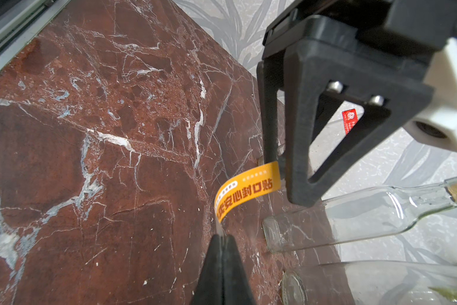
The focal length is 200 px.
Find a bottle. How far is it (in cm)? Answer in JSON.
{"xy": [376, 212], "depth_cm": 24.9}
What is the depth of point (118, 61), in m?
0.29
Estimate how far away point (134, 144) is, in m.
0.25
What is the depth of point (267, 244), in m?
0.34
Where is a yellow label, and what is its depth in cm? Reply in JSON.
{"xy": [258, 181], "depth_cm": 12.6}
